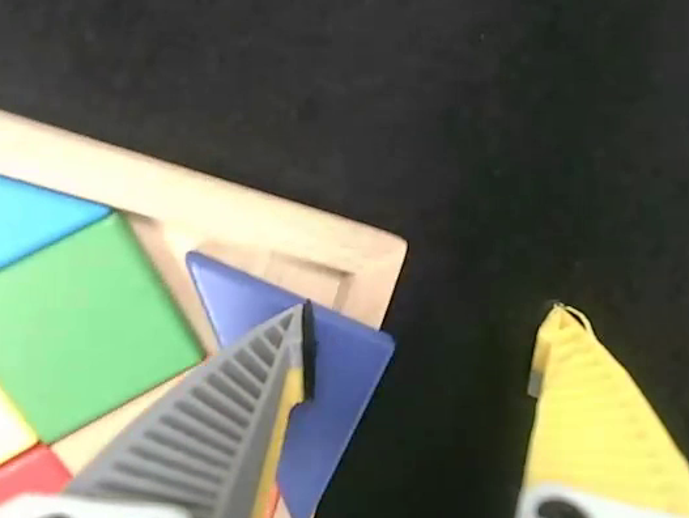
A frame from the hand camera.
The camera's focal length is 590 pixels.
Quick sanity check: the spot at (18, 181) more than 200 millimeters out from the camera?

No

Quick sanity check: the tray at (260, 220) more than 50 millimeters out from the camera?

Yes

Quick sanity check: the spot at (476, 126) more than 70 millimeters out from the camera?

Yes

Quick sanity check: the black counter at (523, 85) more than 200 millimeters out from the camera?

No

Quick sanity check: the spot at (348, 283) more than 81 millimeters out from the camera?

Yes

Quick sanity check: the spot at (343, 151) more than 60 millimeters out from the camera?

Yes

